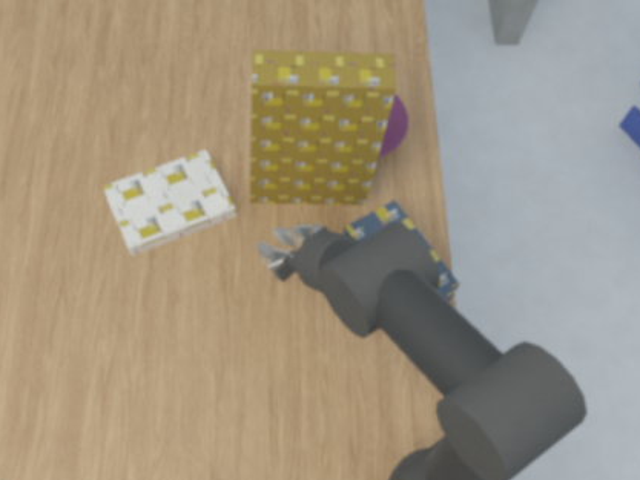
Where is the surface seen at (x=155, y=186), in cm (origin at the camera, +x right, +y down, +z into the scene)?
(-25.7, -8.4, 124.3)

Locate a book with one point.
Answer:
(169,201)

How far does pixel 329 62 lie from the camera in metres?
1.039

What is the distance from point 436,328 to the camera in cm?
78.2

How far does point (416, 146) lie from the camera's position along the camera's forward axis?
53.23 inches

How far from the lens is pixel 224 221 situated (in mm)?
1254

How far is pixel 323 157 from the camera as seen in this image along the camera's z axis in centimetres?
116.3

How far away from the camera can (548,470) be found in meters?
2.031

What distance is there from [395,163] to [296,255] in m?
0.397

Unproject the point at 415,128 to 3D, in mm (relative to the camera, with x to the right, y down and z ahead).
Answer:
(161, -191, 1370)

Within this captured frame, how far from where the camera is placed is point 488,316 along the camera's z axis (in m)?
2.216

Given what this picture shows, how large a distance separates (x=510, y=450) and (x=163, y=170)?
29.87 inches

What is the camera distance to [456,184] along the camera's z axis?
241.0cm

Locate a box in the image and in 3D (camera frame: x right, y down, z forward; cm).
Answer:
(318, 124), at (-0.2, -15.7, 109.3)
